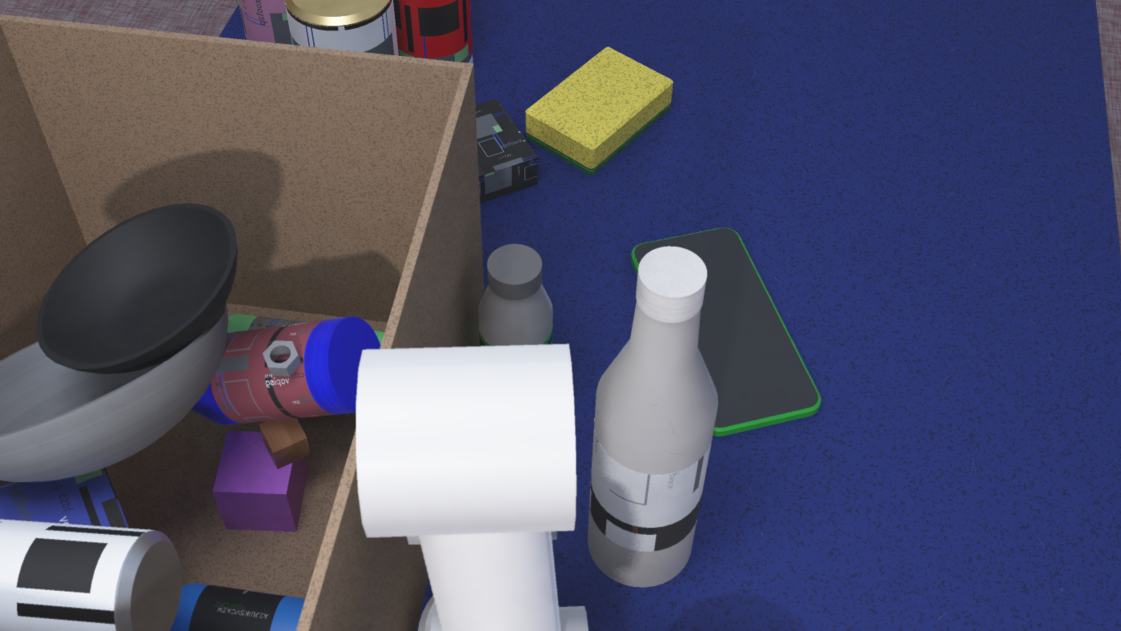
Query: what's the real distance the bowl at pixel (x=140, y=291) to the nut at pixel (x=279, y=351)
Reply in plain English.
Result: Estimated: 7.6 centimeters.
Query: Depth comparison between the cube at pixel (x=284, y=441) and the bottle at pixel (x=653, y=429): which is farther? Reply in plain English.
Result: Probably the cube.
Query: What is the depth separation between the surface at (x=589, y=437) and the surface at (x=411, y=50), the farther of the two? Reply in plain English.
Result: It's 17.5 centimeters farther away.
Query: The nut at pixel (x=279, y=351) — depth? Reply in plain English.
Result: Approximately 66.1 centimeters.
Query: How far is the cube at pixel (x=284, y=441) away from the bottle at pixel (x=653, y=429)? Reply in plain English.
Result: Straight line: 21.7 centimeters.
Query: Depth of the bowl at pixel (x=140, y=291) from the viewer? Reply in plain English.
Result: Estimated at 65.4 centimeters.
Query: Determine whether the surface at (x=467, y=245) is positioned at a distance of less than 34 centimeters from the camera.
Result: no
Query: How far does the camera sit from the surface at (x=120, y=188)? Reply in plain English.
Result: About 77.3 centimeters from the camera.
